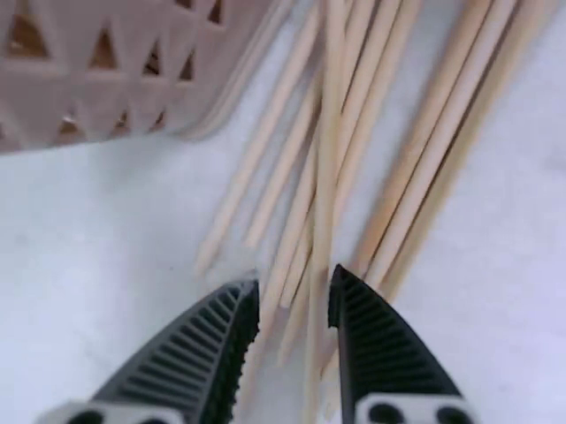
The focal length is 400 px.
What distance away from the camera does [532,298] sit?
0.435ft

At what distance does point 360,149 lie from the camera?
13.6 cm

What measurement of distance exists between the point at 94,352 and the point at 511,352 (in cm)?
18.2

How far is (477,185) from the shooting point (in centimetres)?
12.9

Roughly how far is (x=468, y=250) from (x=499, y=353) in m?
0.039

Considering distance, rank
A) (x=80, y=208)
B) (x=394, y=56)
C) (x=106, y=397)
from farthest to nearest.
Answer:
(x=80, y=208), (x=394, y=56), (x=106, y=397)

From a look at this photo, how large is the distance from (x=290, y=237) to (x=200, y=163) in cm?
4.5

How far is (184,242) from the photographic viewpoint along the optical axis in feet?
0.547

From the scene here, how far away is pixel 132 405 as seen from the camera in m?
0.079

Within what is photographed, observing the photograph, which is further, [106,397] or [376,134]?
[376,134]

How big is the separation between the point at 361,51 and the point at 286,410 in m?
0.146

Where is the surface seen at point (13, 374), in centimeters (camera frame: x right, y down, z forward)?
(-14.4, 8.5, 21.3)

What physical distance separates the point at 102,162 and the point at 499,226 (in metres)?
0.152

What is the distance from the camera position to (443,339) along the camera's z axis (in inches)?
5.69

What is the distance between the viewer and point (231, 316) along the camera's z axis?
111 mm

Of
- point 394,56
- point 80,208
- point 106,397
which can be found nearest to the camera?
point 106,397

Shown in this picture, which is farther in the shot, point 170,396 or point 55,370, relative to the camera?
point 55,370

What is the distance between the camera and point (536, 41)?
114mm

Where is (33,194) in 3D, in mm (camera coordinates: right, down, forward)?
(-110, -9, 176)

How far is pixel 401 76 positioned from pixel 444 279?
0.070 meters

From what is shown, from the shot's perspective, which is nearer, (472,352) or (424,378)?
(424,378)

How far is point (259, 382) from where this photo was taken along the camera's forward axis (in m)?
0.174

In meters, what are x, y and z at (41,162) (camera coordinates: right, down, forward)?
(-0.105, -0.022, 0.174)
